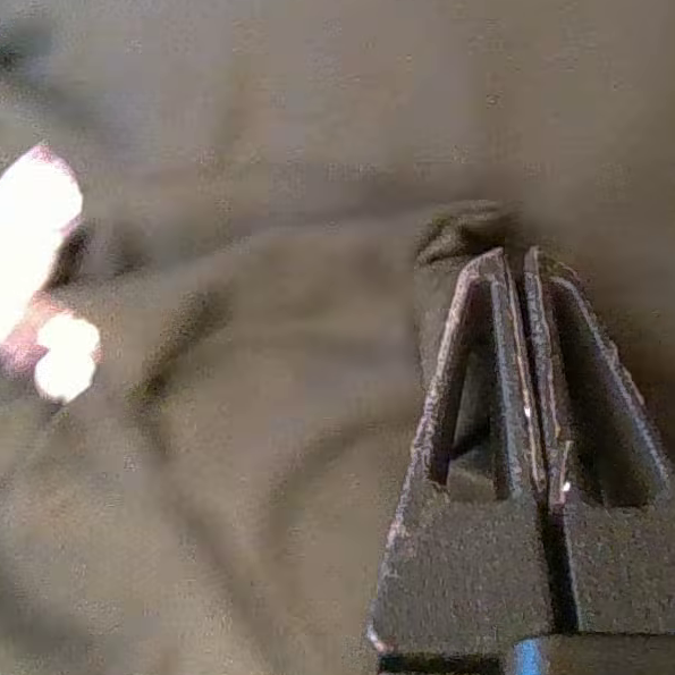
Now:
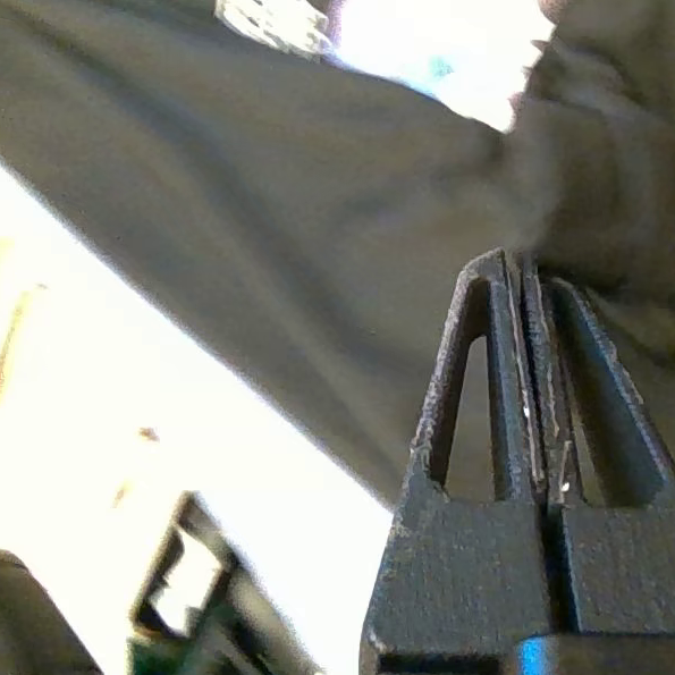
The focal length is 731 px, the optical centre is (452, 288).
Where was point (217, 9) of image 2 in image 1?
out of view
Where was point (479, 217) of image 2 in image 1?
[65, 509]
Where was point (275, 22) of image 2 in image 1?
out of view
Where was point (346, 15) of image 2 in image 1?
out of view
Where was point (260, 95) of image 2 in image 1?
out of view
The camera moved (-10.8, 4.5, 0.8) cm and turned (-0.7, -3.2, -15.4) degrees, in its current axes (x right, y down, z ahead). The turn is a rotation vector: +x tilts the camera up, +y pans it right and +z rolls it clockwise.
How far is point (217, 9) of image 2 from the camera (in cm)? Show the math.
In image 1: out of view, so can't triangulate
Depth by eye ≈ 27.0 cm
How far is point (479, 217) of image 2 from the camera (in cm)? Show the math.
In image 1: (65, 509)
Lens distortion: small
With the camera's turn undone = (65, 509) rotated by (0.7, 3.2, 15.4) degrees = (75, 391)
Shift in x = 75 − 479 = -404 px
Pixels from centre = 75 − 452 = -377 px
Depth = (focal length × move right − pixels from centre × move ahead) ÷ shift = (731 × (-10.8) − (-377) × 0.8) ÷ (-404) = (-7894.8 − (-301.6)) ÷ (-404) = -7593.2 ÷ (-404) = 18.8 cm
